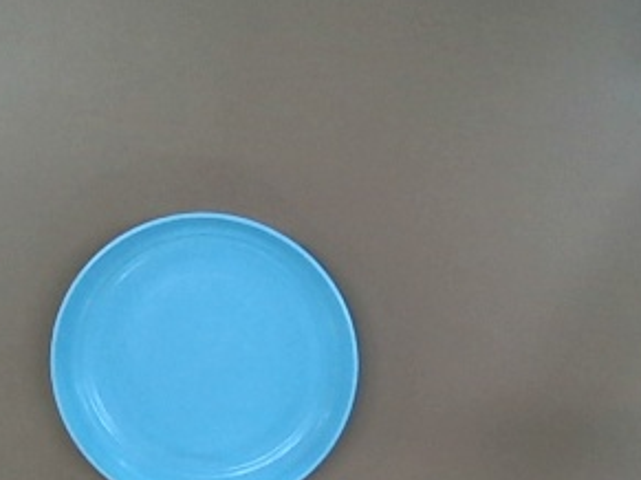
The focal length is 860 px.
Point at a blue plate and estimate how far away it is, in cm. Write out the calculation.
Position in the image: (205, 357)
Opposite edges: (51, 363), (357, 363)
Size in pixels = 357 - 51 = 306 px
Actual size ~ 20.2 cm
Distance = focal length * actual size / size in pixels = 860 * 20.2 / 306 = 56.8 cm
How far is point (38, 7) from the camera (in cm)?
53.7
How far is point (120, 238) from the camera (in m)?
0.546
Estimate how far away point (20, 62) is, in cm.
54.3
